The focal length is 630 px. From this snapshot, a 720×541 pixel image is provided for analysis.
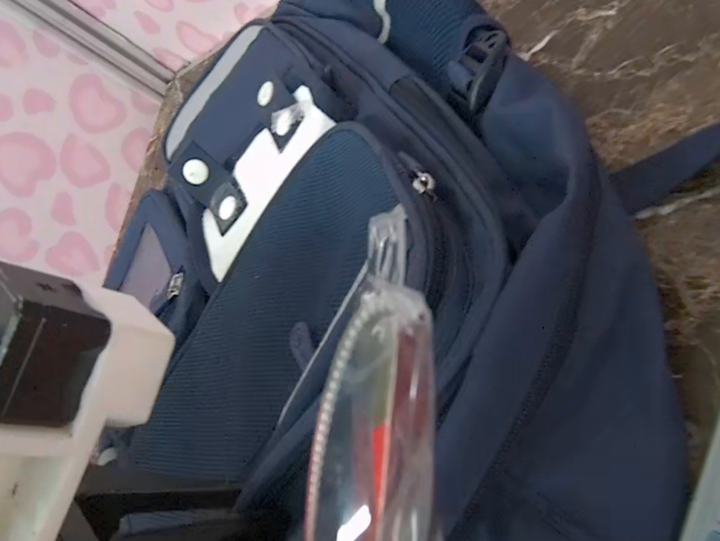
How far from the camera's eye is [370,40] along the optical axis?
368mm

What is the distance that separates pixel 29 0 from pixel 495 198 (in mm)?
728

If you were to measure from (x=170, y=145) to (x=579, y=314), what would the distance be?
13.45 inches

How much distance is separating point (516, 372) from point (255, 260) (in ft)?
0.515

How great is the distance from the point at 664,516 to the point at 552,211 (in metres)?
0.105

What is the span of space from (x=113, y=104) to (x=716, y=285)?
2.610ft

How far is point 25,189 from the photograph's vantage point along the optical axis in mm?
767

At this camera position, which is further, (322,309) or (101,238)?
(101,238)

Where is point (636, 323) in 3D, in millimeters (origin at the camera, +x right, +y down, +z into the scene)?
(103, 19, 232)

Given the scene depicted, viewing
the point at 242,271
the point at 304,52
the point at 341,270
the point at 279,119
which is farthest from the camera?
the point at 304,52

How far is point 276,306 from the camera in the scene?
1.004ft

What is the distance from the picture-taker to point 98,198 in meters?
0.825

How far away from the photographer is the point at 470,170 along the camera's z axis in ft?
0.860

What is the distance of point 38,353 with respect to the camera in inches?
6.05

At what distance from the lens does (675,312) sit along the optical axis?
245mm

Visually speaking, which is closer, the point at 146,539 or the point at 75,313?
the point at 75,313

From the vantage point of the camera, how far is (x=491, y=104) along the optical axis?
29.8 centimetres

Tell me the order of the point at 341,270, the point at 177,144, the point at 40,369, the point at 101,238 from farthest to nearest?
the point at 101,238 > the point at 177,144 > the point at 341,270 > the point at 40,369

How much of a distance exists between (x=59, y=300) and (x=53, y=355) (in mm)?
13

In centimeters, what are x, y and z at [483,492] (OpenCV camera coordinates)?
(4.2, 7.1, 21.1)

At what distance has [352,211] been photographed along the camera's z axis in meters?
0.277

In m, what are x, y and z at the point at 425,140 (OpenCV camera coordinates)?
(0.030, -0.054, 0.285)

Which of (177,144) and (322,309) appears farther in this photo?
(177,144)
